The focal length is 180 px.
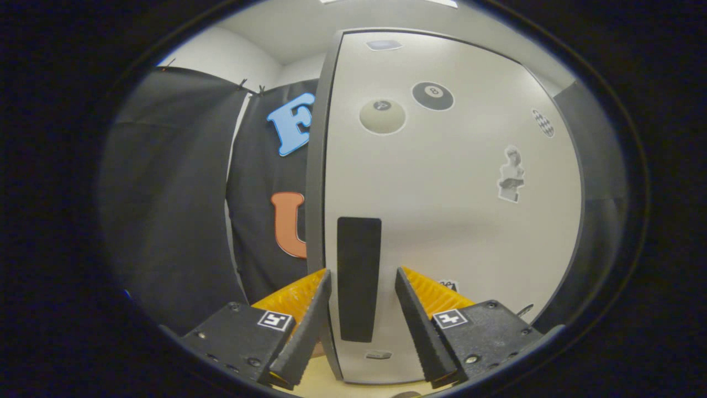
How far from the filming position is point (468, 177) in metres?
0.12

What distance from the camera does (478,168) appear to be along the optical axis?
4.91 inches

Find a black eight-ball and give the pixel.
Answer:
[433,97]

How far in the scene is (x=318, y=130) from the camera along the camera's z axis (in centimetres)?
14.9

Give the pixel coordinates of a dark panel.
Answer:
(591,182)

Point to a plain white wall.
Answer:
(221, 55)

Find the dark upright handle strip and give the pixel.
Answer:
(358, 276)

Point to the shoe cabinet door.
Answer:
(453,221)

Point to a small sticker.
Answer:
[450, 286]
